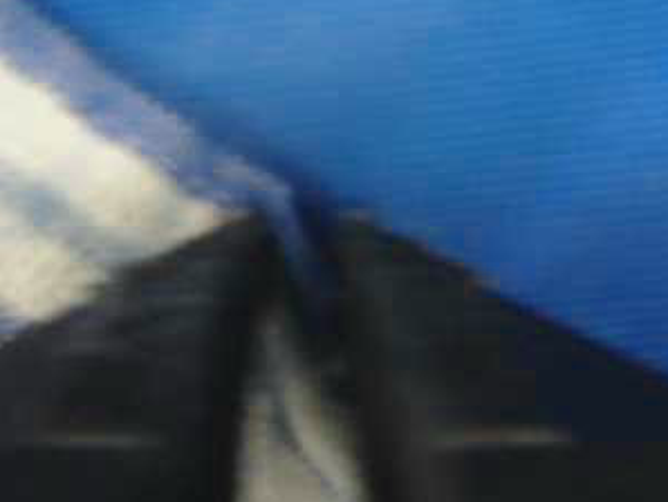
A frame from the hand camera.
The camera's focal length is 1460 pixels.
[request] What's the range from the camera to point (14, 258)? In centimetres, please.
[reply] About 16.1 centimetres.
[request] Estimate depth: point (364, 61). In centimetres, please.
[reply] About 15.4 centimetres.
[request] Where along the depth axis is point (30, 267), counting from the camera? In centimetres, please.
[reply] About 16.1 centimetres.
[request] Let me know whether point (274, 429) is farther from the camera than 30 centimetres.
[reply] No.
